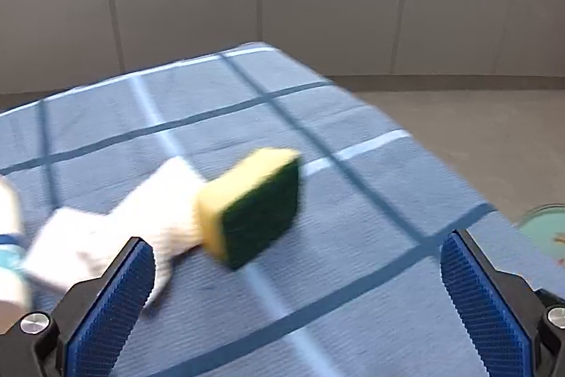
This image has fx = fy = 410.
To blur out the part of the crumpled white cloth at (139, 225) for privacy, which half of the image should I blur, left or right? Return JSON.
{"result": "left"}
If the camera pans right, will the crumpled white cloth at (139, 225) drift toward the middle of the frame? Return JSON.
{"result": "no"}
